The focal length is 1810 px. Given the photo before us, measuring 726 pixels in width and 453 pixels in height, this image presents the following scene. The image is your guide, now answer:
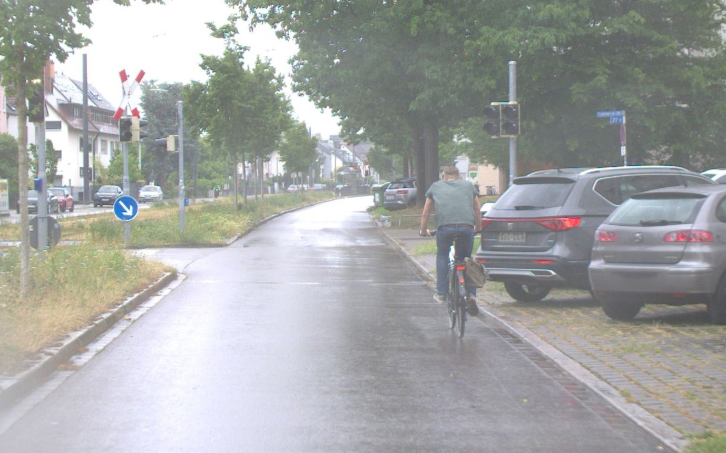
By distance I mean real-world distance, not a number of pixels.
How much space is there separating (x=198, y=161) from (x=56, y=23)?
1098 inches

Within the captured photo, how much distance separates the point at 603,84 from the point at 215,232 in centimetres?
1851

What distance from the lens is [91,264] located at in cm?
2316

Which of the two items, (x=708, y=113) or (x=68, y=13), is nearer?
(x=68, y=13)

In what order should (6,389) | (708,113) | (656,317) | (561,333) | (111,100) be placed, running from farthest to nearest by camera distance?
1. (708,113)
2. (111,100)
3. (656,317)
4. (561,333)
5. (6,389)

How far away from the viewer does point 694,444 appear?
1051 centimetres

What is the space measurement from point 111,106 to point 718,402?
31.4m

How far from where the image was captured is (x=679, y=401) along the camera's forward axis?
12721 millimetres

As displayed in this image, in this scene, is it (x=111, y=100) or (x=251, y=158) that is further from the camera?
(x=251, y=158)

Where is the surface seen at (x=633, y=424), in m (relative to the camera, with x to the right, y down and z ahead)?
(1.78, 1.30, 11.95)

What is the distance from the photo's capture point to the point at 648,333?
17.6m

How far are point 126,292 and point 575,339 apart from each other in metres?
6.08

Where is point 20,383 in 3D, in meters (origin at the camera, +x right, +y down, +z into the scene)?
(-2.39, 1.09, 12.57)

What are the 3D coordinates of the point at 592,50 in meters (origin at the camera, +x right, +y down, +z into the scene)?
(7.33, -5.59, 57.93)

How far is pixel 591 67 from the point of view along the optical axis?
59076mm

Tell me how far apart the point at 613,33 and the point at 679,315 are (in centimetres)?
4035

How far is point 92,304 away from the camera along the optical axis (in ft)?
62.0

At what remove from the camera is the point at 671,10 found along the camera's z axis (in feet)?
199

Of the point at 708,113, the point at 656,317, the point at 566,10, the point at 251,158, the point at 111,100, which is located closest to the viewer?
the point at 656,317

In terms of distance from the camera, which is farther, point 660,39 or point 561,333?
point 660,39

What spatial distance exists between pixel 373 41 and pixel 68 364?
45671 millimetres

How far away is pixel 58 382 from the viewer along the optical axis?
13.6 m

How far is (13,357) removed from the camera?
44.5 feet
